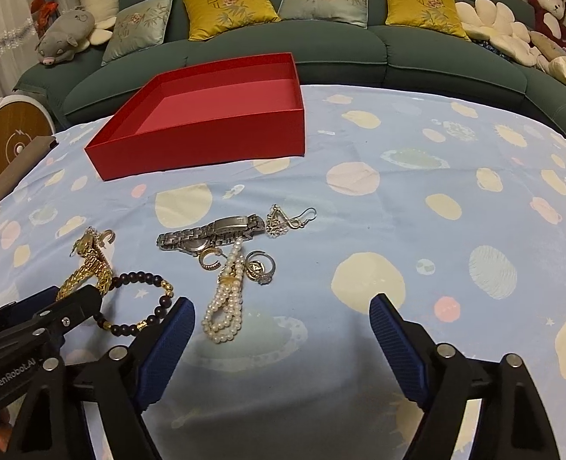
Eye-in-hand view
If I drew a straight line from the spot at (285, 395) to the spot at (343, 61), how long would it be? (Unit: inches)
35.9 in or so.
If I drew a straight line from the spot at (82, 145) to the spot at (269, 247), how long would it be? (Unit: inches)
15.8 in or so.
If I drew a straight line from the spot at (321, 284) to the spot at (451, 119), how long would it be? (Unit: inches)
12.3 in or so.
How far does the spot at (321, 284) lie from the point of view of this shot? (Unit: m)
About 0.164 m.
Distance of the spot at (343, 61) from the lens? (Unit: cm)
I'd say 73.2 cm.
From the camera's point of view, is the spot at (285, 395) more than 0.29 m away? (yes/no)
No.
